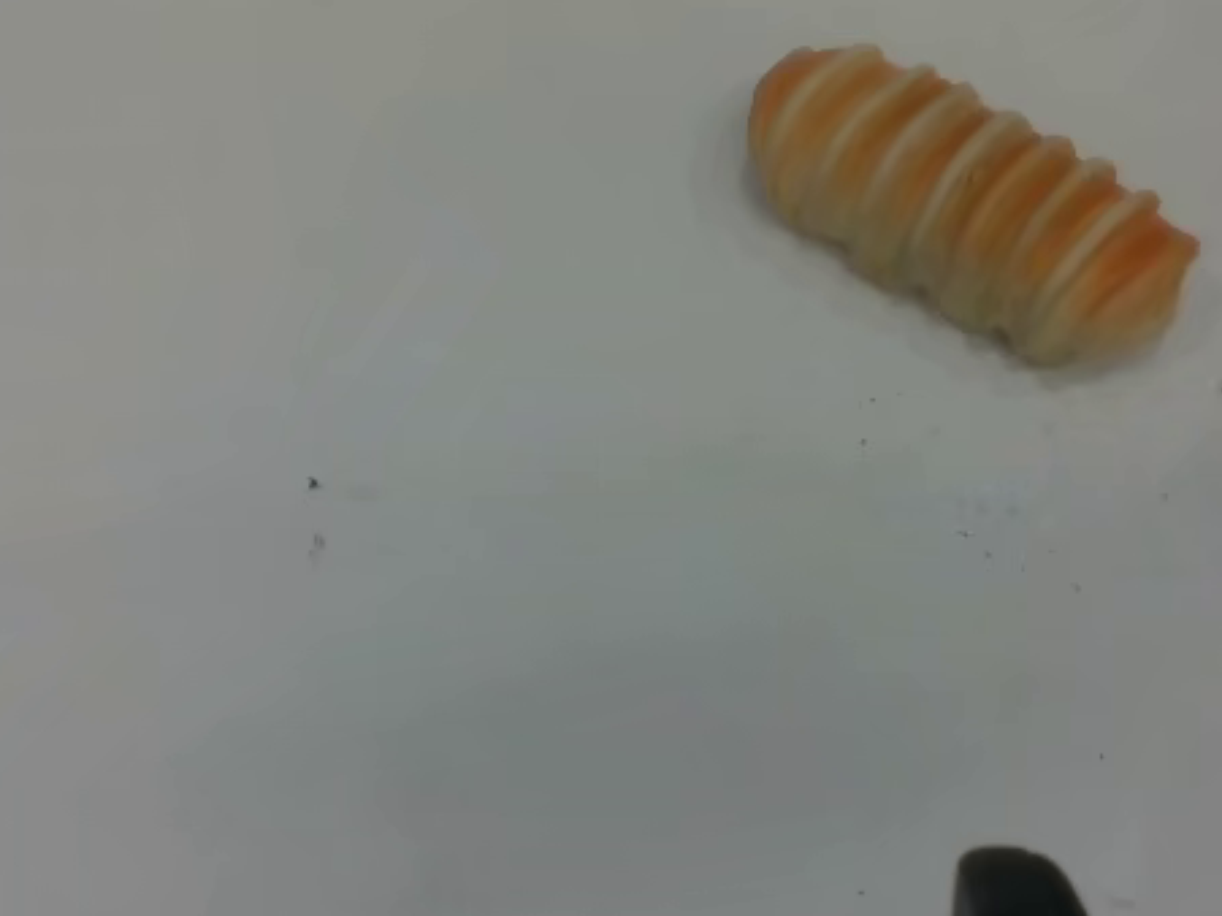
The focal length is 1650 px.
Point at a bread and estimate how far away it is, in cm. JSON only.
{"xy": [960, 207], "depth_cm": 48.0}
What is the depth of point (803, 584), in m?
0.471
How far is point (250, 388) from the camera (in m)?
0.508
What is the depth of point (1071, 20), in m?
0.563
